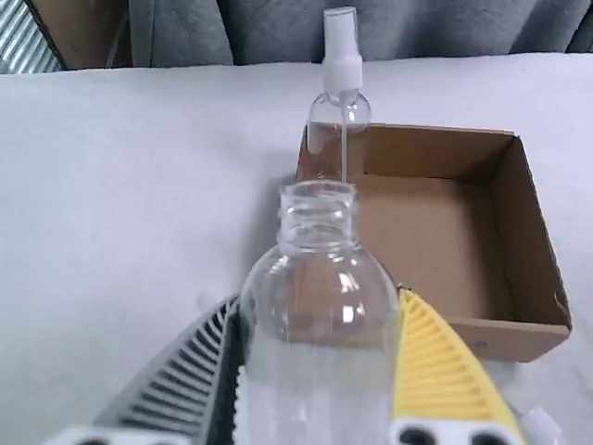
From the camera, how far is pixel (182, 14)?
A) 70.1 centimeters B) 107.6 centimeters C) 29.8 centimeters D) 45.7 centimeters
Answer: D) 45.7 centimeters
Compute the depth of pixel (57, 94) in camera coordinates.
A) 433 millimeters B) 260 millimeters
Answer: A) 433 millimeters
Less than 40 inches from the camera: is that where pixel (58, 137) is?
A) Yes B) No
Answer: A) Yes
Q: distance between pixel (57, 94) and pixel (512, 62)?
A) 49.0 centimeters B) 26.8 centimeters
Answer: A) 49.0 centimeters
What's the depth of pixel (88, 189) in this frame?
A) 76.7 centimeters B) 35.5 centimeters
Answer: B) 35.5 centimeters
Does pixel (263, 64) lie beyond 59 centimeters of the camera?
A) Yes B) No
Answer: B) No
